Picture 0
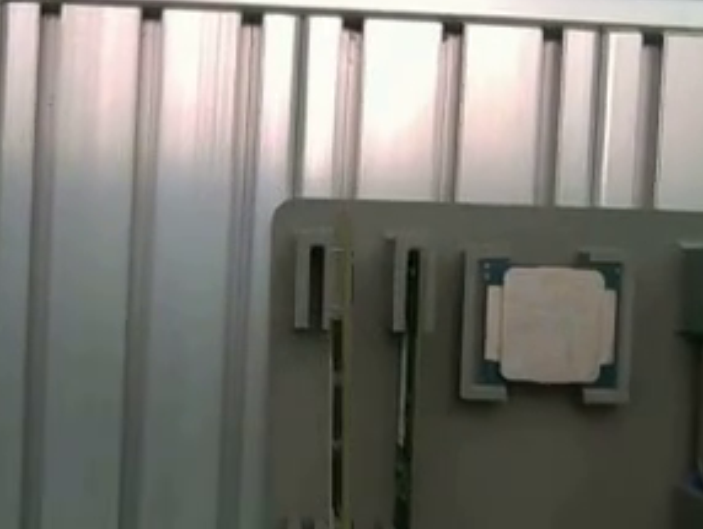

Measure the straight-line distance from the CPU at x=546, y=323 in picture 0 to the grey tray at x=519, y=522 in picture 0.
80 mm

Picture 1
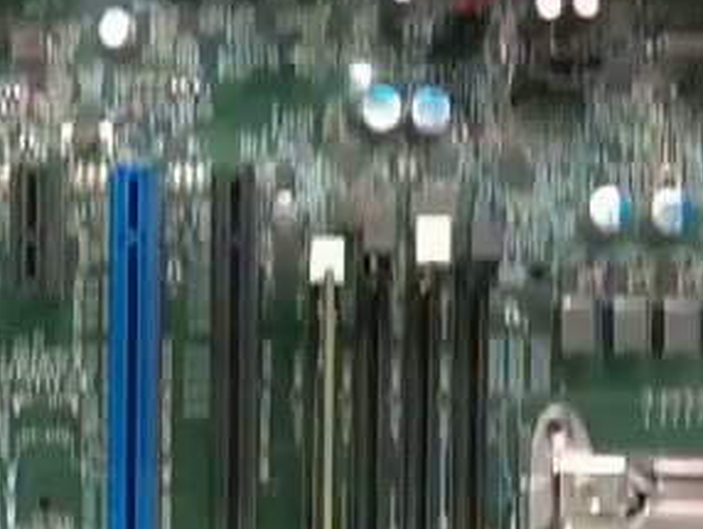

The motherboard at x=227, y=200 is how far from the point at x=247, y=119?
19 mm

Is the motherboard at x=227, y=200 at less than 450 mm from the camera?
yep

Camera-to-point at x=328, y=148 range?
204 mm

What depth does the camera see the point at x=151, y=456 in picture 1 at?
193 mm

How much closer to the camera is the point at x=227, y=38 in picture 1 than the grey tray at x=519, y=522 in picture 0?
177 mm

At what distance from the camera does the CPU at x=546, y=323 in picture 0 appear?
370 mm

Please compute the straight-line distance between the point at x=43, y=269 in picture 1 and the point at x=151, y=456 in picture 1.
44 mm

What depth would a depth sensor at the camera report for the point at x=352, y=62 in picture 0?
391 mm

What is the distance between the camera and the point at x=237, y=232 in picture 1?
196 mm

